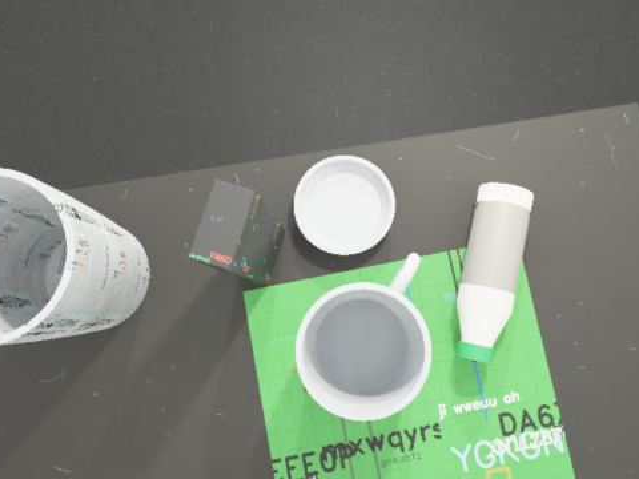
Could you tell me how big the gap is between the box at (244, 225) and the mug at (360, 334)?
Approximately 2.0 inches.
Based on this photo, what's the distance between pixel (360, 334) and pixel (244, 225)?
Approximately 7.3 inches.
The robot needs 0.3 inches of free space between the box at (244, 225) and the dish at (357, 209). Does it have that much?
Yep.
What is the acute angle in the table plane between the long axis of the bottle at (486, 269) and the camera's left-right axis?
Approximately 77 degrees.
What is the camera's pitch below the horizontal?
Approximately 81 degrees.
